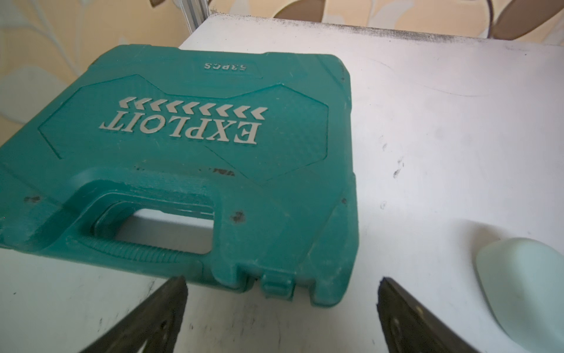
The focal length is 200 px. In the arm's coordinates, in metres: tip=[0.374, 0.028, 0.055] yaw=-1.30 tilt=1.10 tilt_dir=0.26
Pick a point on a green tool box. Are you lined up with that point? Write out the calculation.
Green tool box: pixel (183, 137)
Going straight down, the gripper lands at: (281, 287)
Offset right in the image ≈ -0.067 m
Offset up in the image ≈ 0.084 m
Image right, in the arm's axes = (cos(yaw), sin(yaw)) = (cos(-1.30), sin(-1.30)) = (0.267, -0.964)
Image up, in the arm's axes = (-sin(yaw), cos(yaw)) = (0.964, 0.267)
Move = offset right × image right + offset up × image up = -0.067 × (0.267, -0.964) + 0.084 × (0.964, 0.267) = (0.063, 0.087) m
Goal = tip + move = (0.374, 0.028) + (0.063, 0.087) = (0.437, 0.115) m
Length of the move = √(0.063² + 0.087²) = 0.107 m
Lined up (within 0.02 m)? 0.107 ≥ 0.02, so no
